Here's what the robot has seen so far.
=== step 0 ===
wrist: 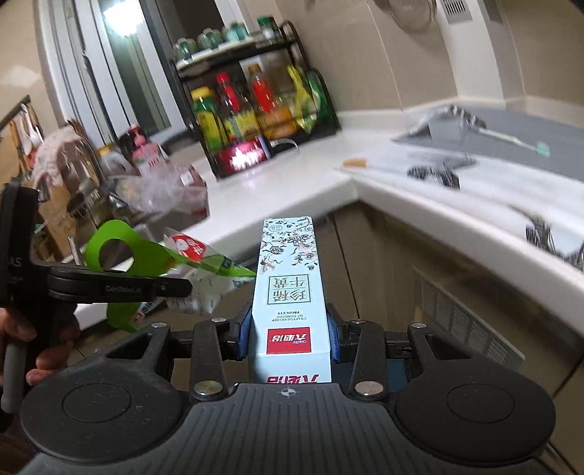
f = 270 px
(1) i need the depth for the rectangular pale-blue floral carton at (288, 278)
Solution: 148mm
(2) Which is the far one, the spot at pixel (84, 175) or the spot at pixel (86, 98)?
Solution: the spot at pixel (86, 98)
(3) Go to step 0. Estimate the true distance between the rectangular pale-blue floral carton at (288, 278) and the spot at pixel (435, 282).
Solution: 289mm
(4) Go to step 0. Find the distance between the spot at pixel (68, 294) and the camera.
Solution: 129mm
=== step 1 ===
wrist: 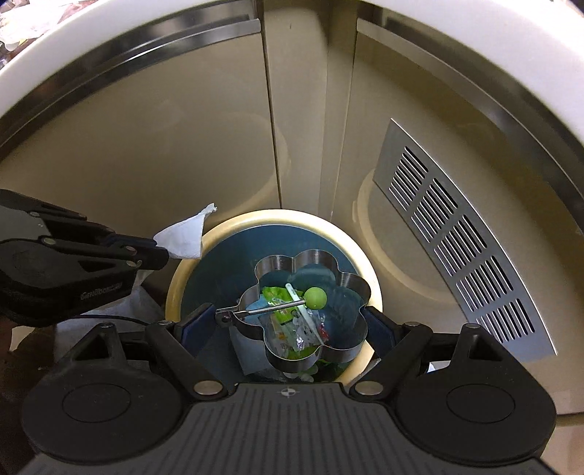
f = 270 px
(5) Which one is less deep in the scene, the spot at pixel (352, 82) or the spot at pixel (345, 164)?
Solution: the spot at pixel (352, 82)
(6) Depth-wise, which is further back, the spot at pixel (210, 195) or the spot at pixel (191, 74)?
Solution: the spot at pixel (210, 195)
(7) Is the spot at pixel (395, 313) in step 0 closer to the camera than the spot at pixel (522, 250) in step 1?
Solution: no
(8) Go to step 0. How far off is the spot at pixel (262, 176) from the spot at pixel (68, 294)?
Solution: 533mm
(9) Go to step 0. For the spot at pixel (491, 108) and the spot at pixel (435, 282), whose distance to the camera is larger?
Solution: the spot at pixel (491, 108)
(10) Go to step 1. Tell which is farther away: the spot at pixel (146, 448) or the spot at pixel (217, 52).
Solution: the spot at pixel (217, 52)
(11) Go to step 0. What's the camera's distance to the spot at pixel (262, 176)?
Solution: 621mm
